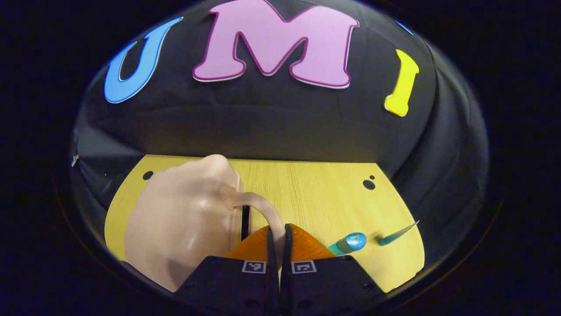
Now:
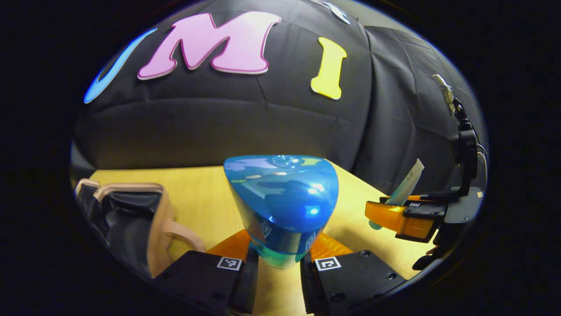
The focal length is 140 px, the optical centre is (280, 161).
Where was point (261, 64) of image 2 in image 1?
[344, 78]
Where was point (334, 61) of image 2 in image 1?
[409, 78]
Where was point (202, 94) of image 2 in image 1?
[280, 104]
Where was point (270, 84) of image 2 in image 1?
[348, 99]
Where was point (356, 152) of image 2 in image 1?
[402, 161]
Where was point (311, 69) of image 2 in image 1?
[388, 85]
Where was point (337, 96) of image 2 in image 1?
[403, 114]
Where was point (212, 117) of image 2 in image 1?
[289, 126]
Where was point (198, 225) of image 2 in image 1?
hidden
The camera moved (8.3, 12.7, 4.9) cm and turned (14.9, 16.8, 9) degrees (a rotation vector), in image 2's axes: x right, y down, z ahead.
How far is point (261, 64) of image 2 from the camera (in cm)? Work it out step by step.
Same point in image 1: (344, 78)
Lens distortion: too large to triangulate
Depth by eye ≈ 28.8 cm
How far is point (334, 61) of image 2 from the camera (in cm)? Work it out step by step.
Same point in image 1: (409, 78)
Lens distortion: too large to triangulate
Depth by eye ≈ 35.9 cm
